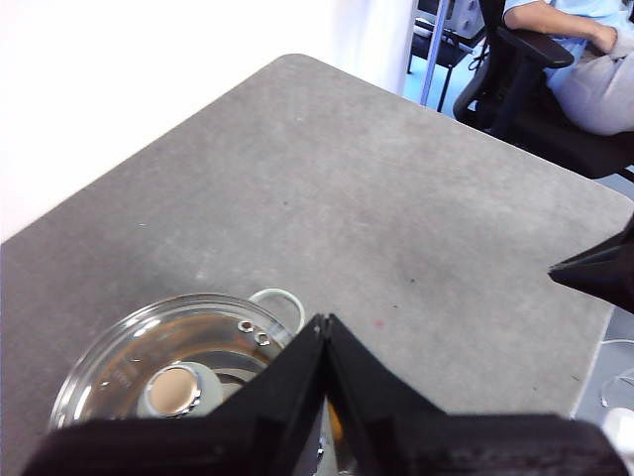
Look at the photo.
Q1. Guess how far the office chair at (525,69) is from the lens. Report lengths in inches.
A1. 49.3

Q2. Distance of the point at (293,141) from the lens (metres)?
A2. 0.848

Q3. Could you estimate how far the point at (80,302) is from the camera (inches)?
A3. 24.7

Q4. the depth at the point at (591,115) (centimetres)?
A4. 129.2

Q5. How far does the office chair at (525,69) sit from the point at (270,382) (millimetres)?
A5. 1386

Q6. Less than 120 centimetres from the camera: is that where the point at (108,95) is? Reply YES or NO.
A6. YES.

